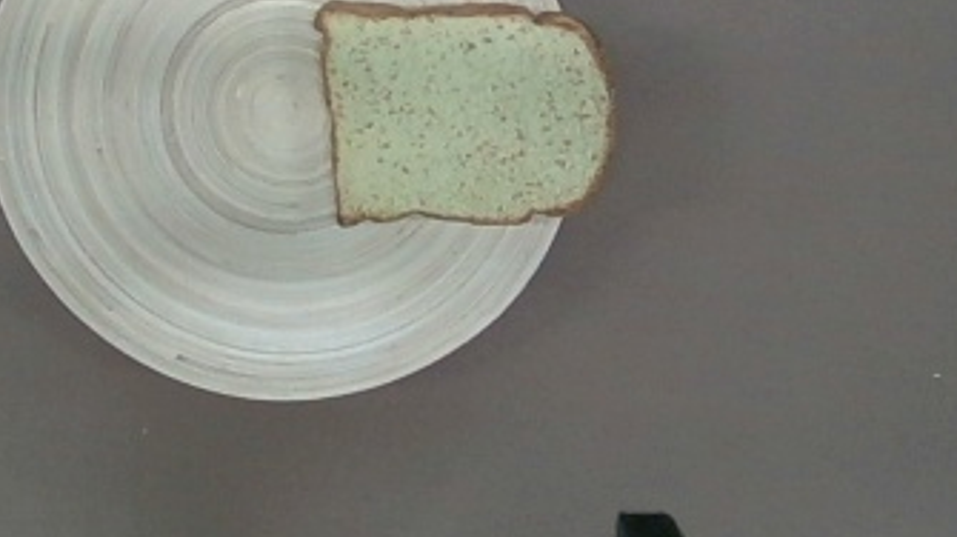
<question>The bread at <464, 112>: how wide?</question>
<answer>14.0 centimetres.</answer>
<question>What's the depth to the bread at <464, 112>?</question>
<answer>54.2 centimetres.</answer>
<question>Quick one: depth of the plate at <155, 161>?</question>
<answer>58.3 centimetres.</answer>
